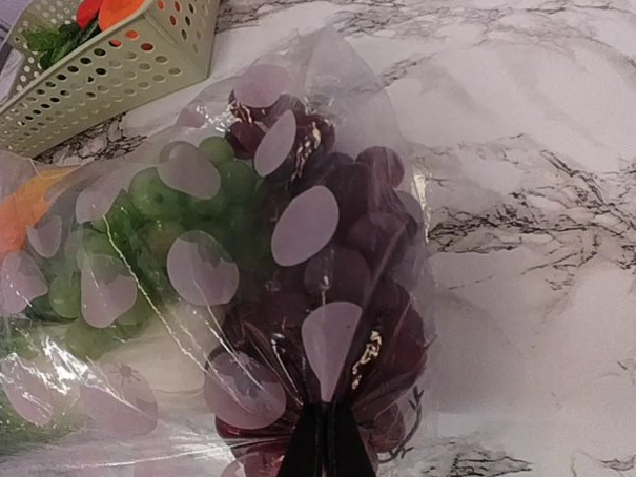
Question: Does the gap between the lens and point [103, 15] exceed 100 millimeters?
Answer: Yes.

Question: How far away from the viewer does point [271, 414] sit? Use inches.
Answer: Approx. 3 inches.

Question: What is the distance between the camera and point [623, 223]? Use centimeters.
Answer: Approx. 14 centimeters.

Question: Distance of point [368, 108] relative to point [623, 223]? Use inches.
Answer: Approx. 6 inches.

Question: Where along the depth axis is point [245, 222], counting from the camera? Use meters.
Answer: Approx. 0.12 meters.

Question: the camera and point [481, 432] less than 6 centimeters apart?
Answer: No.

